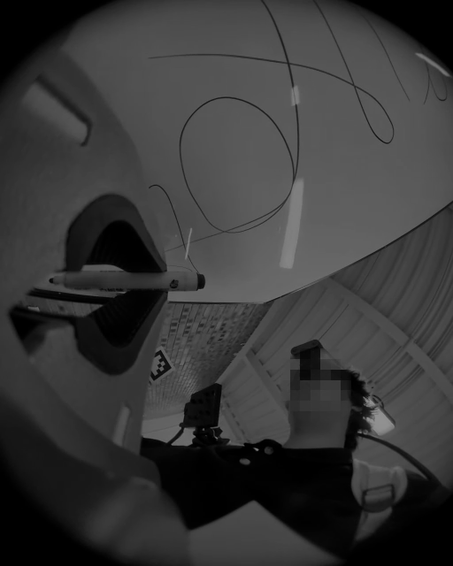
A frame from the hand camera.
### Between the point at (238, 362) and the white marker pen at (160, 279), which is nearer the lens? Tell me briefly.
The white marker pen at (160, 279), it seems.

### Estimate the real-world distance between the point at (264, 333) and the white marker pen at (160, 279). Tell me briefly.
I'd say 215.1 cm.

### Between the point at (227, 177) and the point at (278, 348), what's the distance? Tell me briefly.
Approximately 210.5 cm.

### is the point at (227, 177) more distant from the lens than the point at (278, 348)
no

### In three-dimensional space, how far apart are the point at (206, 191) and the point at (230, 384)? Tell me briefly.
About 310.8 cm, straight-line.

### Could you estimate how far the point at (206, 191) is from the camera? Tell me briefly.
The depth is 11.5 cm.

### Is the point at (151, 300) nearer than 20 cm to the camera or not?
yes

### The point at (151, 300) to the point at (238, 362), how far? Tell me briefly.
Somewhere around 254.9 cm.

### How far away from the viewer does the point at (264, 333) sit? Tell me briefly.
Estimated at 199.8 cm.

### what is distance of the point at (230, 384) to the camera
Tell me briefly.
I'd estimate 235.1 cm.

